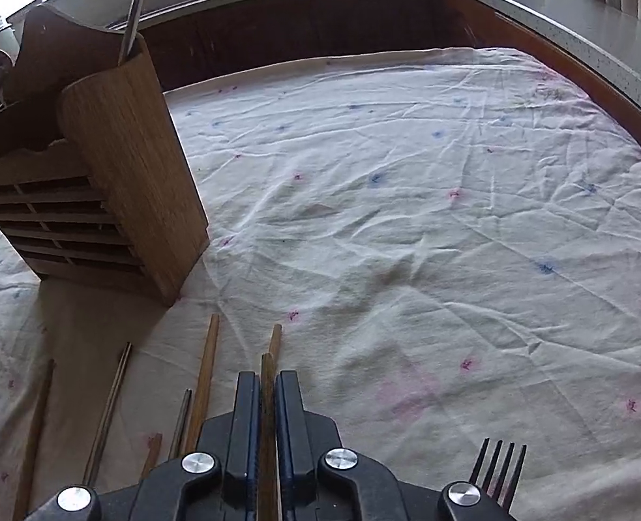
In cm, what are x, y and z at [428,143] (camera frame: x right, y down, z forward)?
(8.8, -9.3, 30.5)

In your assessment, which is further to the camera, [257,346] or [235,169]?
[235,169]

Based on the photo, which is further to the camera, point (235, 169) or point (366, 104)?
point (366, 104)

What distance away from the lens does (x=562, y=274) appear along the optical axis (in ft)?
0.657

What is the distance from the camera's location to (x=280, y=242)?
0.247 meters

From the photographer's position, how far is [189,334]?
0.208 metres

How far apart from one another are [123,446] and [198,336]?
0.072m

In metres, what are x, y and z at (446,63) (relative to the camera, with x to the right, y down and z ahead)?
(0.157, -0.234, 0.424)

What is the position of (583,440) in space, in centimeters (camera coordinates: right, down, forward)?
(12.0, 7.6, 13.7)

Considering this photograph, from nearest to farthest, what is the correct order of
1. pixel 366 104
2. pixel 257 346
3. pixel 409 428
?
1. pixel 409 428
2. pixel 257 346
3. pixel 366 104

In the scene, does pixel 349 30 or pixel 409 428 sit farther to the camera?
pixel 349 30

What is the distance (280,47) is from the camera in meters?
1.087

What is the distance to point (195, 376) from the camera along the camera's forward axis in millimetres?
188

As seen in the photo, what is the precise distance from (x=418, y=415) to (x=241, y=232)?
0.160 metres

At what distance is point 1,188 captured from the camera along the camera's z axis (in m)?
0.184

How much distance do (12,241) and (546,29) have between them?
0.665 meters

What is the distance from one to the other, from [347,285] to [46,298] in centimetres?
21.5

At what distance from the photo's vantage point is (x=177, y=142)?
8.32 inches

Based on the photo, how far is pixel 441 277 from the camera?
21.3cm

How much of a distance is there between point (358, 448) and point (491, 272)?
120 millimetres

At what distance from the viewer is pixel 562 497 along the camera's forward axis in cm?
12.2

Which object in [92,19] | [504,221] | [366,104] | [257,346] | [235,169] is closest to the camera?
[257,346]

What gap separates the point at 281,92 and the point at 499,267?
12.34 inches
